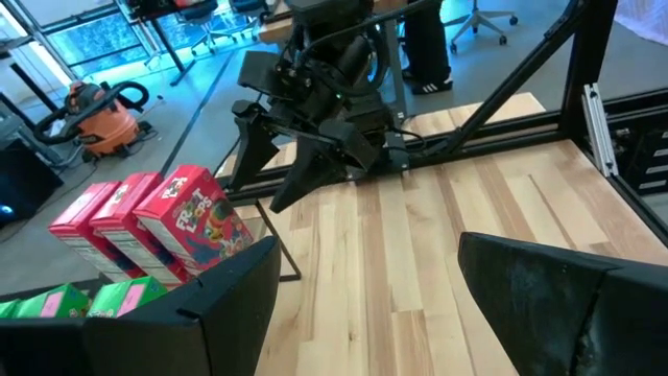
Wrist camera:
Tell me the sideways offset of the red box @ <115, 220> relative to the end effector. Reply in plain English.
22.4 cm to the left or so.
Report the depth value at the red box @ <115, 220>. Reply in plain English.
The red box @ <115, 220> sits about 32.1 cm away.
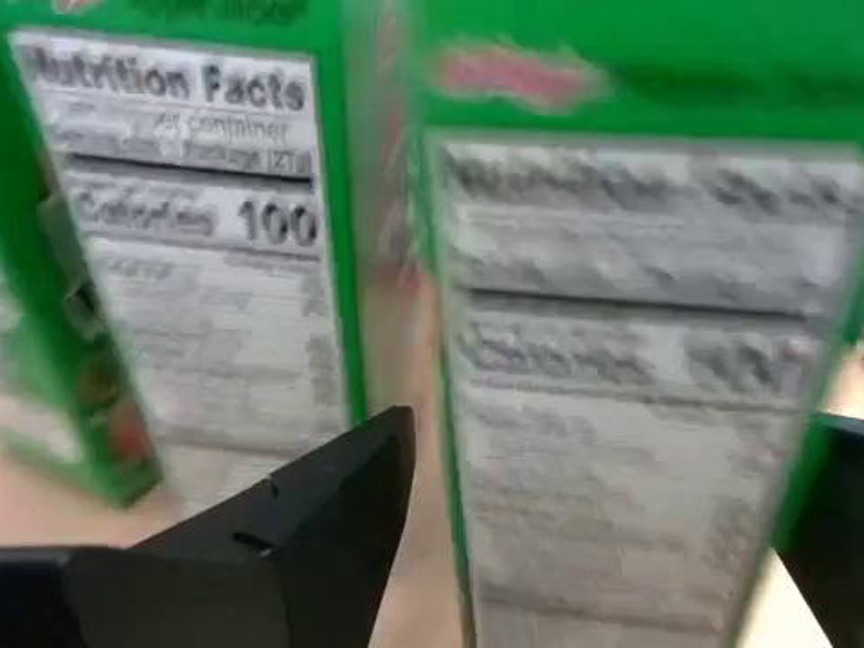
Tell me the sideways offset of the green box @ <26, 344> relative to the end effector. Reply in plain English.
10.7 cm to the left or so.
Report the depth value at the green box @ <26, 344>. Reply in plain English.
The green box @ <26, 344> sits about 11.4 cm away.
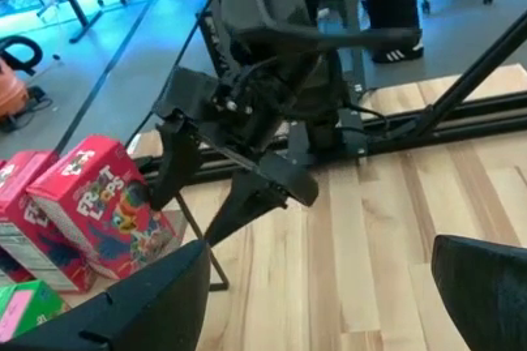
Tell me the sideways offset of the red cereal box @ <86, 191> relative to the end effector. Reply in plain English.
16.5 cm to the left or so.
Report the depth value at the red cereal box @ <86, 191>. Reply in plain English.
The red cereal box @ <86, 191> sits about 33.5 cm away.
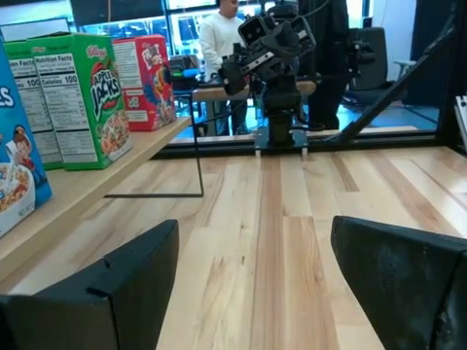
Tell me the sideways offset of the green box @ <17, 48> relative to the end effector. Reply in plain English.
19.2 cm to the left or so.
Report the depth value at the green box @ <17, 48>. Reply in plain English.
The green box @ <17, 48> sits about 27.2 cm away.
